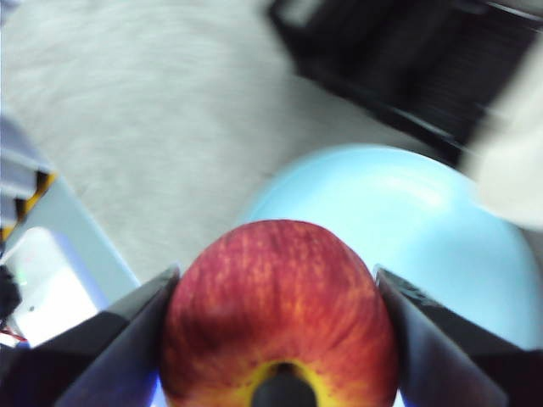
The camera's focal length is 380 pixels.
[request] How far is the blue plate near (408, 229) from where the picture was taken?
a. 24.0 in b. 16.0 in c. 10.6 in d. 36.1 in
[reply] c. 10.6 in
[request] How far into the scene is the apple near (277, 314), counting from the camera?
a. 6.6 in b. 12.4 in c. 3.5 in
[reply] c. 3.5 in
[request] Range to the spot at (175, 395)?
a. 1.9 in b. 3.8 in
[reply] b. 3.8 in
[request] Along the viewing direction, how far away is the spot at (231, 40)?
a. 4.6 in b. 26.7 in c. 8.3 in d. 14.8 in
[reply] d. 14.8 in
[request] quick q: the spot at (312, 232) under 9.8 in from the cam?
a. No b. Yes
[reply] b. Yes
[request] what's the real distance the blue plate near (408, 229) to the apple near (277, 314)
a. 8.0 in b. 14.8 in
[reply] a. 8.0 in
[request] Report the point-to-point distance between the spot at (513, 262) and the spot at (312, 232).
a. 7.2 in b. 5.1 in
[reply] a. 7.2 in
[request] From the camera's viewpoint, is the spot at (439, 348) closer in than the spot at (30, 120)?
a. No b. Yes
[reply] b. Yes
